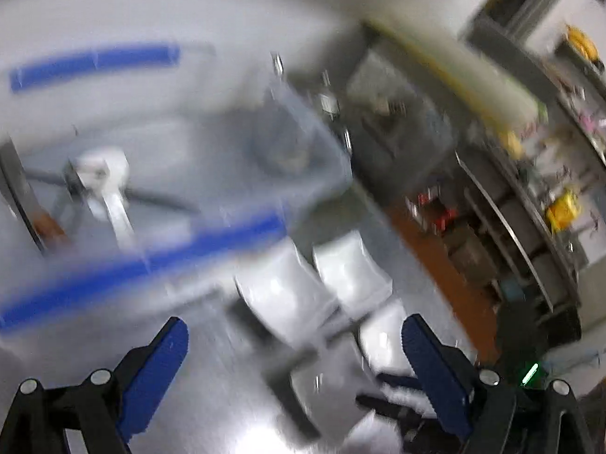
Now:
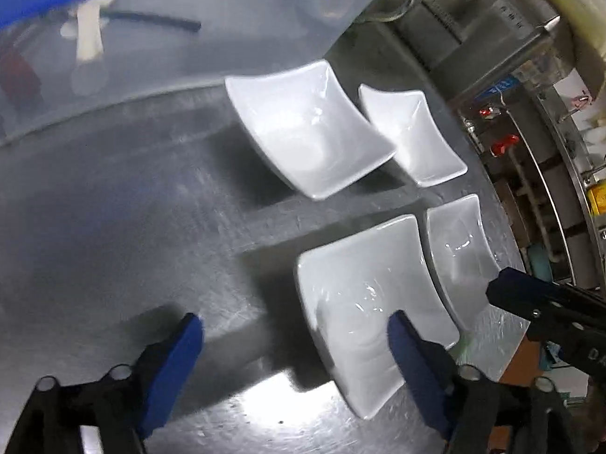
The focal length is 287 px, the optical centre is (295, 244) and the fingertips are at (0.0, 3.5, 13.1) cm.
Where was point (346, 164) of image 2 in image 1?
[309, 311]
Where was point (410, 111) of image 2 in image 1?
[349, 249]
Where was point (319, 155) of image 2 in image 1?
[293, 309]
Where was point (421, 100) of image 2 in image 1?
[357, 238]
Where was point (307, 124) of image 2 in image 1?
[283, 290]
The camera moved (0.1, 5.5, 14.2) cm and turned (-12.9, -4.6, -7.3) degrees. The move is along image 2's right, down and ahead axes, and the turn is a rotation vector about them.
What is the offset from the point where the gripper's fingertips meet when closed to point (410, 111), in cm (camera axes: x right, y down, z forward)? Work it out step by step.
Same point in image 1: (349, 249)
Lens distortion: too large to triangulate
Depth ≈ 21.6 cm
Right of the camera ≈ 10.0 cm
Down from the camera ≈ -11.7 cm
Offset = (right, down, depth) - fingertips = (10.0, -11.7, 21.6) - (0.0, 3.5, 13.1) = (10.0, -15.2, 8.5) cm
Would closing now pinch that exact spot? no
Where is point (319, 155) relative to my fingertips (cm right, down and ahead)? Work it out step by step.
Same point in image 1: (293, 309)
Lens distortion: small
With the camera's turn undone = (293, 309) rotated by (12.9, 4.6, 7.3) degrees = (312, 244)
Shift in y = 244 - 155 = 89 px
Pixels from centre = 244 - 244 = 0 px
Depth = (focal length · move down - pixels from centre · move ahead) / shift = (287 · 5.5 - 0 · 14.2) / 89 = (1578.5 - 0) / 89 = 1578.5 / 89 = 17.7 cm
Right of the camera ≈ 1.5 cm
Down from the camera ≈ -5.8 cm
Offset = (right, down, depth) - fingertips = (1.5, -5.8, 17.7) - (0.0, 3.5, 13.1) = (1.5, -9.3, 4.6) cm
Would closing now pinch that exact spot? no
